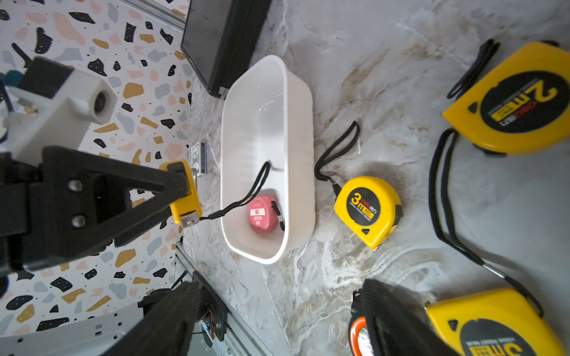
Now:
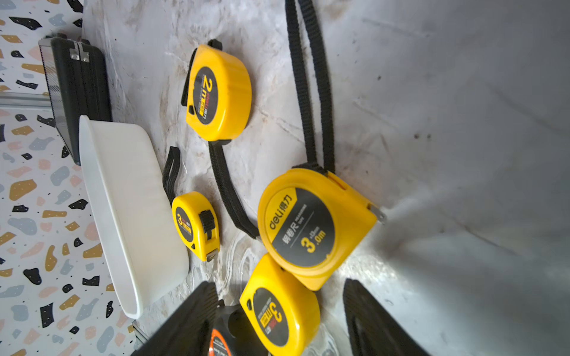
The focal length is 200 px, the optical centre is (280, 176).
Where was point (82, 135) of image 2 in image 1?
[251, 72]
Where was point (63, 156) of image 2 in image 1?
[169, 74]
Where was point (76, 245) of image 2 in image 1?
[156, 157]
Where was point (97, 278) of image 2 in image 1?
hidden
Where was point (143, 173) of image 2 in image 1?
[305, 134]
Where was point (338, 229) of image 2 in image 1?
out of view
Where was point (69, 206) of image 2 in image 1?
[161, 121]
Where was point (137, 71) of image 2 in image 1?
[326, 28]
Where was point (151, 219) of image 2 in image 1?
[303, 181]
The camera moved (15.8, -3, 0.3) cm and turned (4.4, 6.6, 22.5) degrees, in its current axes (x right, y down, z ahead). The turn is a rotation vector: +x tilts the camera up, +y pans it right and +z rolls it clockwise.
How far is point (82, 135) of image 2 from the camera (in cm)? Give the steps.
In image 1: (251, 72)
Lens distortion: small, but non-square pixels can throw off triangulation
Estimated depth ≈ 28.0 cm
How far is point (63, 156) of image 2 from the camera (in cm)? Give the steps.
In image 1: (169, 74)
Lens distortion: small, but non-square pixels can throw off triangulation
Estimated depth ≈ 64.9 cm
